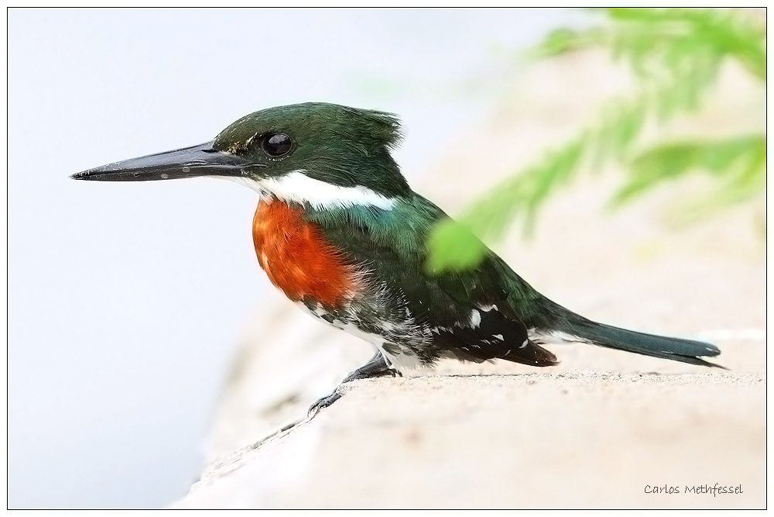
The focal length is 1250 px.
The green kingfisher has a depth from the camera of 35.1 cm.
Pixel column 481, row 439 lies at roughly 29.6 cm from the camera.
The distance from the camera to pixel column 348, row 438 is 30.1 cm.
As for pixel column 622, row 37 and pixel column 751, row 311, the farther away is pixel column 751, row 311.
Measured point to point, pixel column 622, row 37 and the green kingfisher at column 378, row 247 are 8.7 cm apart.
